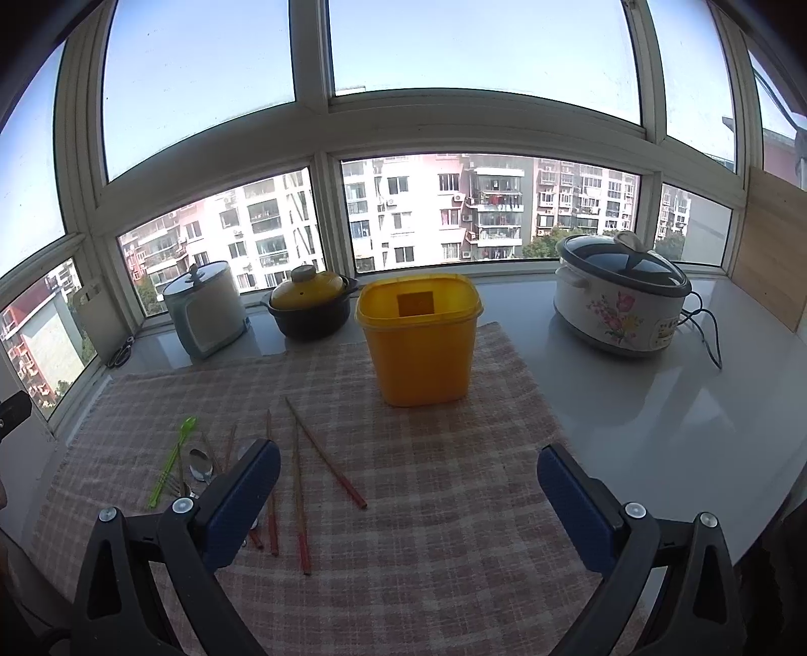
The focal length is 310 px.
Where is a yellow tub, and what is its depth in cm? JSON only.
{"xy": [418, 322], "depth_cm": 31.6}
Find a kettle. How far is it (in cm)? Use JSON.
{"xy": [203, 302], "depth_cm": 50.1}
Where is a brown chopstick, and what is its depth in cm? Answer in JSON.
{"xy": [357, 497], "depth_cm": 30.1}
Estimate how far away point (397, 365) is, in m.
0.359
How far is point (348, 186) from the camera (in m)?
0.615
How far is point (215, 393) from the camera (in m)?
0.456
